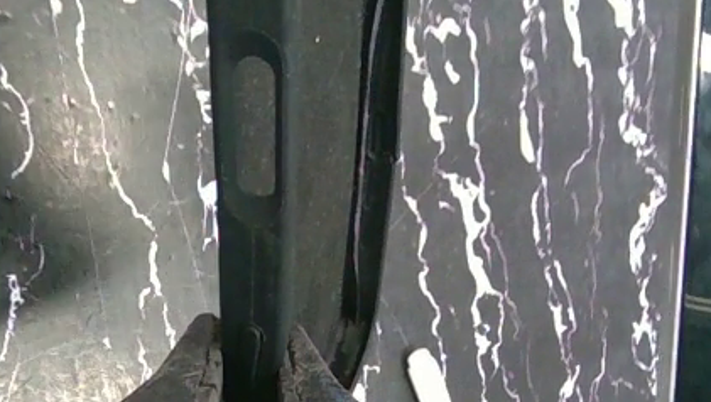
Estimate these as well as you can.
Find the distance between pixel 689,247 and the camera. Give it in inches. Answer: 7.9 in
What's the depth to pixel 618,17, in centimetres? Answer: 46.3 cm
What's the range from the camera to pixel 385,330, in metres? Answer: 0.323 m
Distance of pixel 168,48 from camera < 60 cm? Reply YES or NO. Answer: YES
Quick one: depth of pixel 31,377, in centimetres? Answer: 21.7 cm
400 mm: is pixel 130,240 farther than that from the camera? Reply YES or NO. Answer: NO
